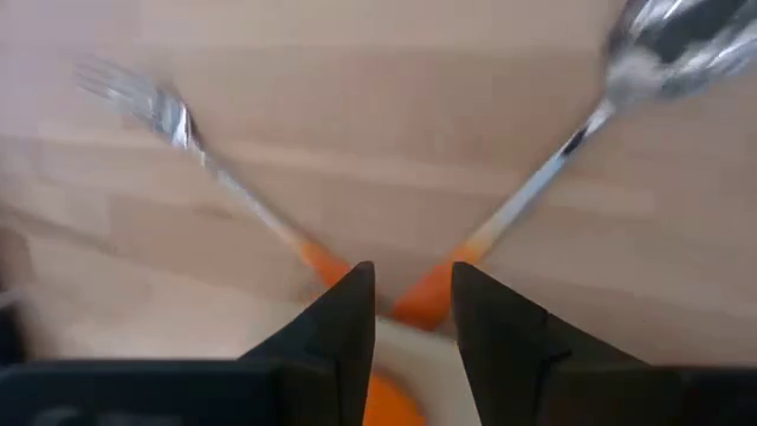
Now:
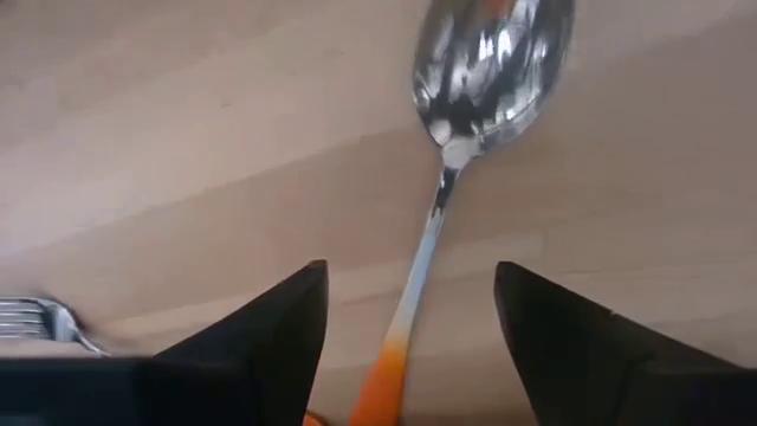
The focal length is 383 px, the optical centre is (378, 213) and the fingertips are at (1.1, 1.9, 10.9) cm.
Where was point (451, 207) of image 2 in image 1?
[580, 151]
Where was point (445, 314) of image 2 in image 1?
[534, 236]
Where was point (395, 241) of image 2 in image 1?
[519, 158]
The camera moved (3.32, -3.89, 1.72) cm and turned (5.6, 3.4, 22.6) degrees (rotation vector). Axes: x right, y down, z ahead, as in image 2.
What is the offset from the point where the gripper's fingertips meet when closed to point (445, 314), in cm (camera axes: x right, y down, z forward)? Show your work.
Same point in image 1: (534, 236)
Lens distortion: small
Without the rotation = (534, 236) rotated by (-5.6, -3.4, -22.6) degrees = (513, 216)
Parallax in y = 216 - 314 = -98 px
Pixels from centre = 216 - 213 = 3 px
Depth = (focal length · move down - pixels from centre · move ahead) / parallax = (383 · (-3.89) - 3 · 1.72) / (-98) = (-1489.87 - 5.16) / (-98) = -1495.03 / (-98) = 15.3 cm
Right of the camera = (x - centre x) · depth / focal length = (445 - 378) · 15.3 / 383 = 2.7 cm
Down from the camera = (y - centre y) · depth / focal length = (314 - 213) · 15.3 / 383 = 4.0 cm
From the fingertips = (right, down, depth) - fingertips = (2.7, 4.0, 15.3) - (1.1, 1.9, 10.9) = (1.6, 2.1, 4.4) cm
Would the fingertips close on that exact spot? no
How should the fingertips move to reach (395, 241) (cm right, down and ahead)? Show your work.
Same point in image 1: (519, 158)
Lens distortion: small
Without the rotation = (519, 158) rotated by (-5.6, -3.4, -22.6) degrees = (469, 152)
Parallax in y = 152 - 241 = -89 px
Pixels from centre = 152 - 213 = -61 px
Depth = (focal length · move down - pixels from centre · move ahead) / parallax = (383 · (-3.89) - (-61) · 1.72) / (-89) = (-1489.87 - (-104.92)) / (-89) = -1384.95 / (-89) = 15.6 cm
Right of the camera = (x - centre x) · depth / focal length = (395 - 378) · 15.6 / 383 = 0.7 cm
Down from the camera = (y - centre y) · depth / focal length = (241 - 213) · 15.6 / 383 = 1.1 cm
From the fingertips = (right, down, depth) - fingertips = (0.7, 1.1, 15.6) - (1.1, 1.9, 10.9) = (-0.4, -0.8, 4.7) cm
Would the fingertips close on that exact spot? no
